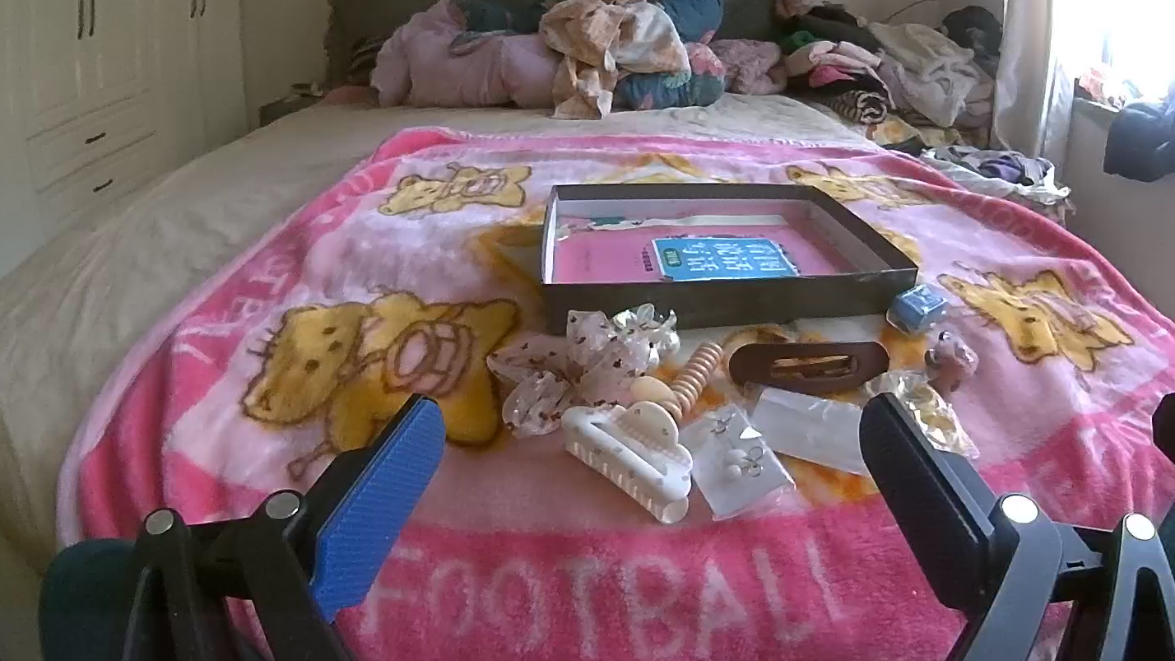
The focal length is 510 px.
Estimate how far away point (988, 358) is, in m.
0.319
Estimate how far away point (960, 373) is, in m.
0.287
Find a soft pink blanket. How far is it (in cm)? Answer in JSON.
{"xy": [651, 611], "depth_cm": 17.8}
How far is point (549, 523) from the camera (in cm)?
21.4
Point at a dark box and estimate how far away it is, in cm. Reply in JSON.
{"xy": [725, 302], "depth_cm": 35.6}
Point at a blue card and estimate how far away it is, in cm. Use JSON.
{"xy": [717, 257], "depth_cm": 46.2}
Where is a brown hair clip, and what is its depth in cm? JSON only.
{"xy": [807, 364], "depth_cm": 30.4}
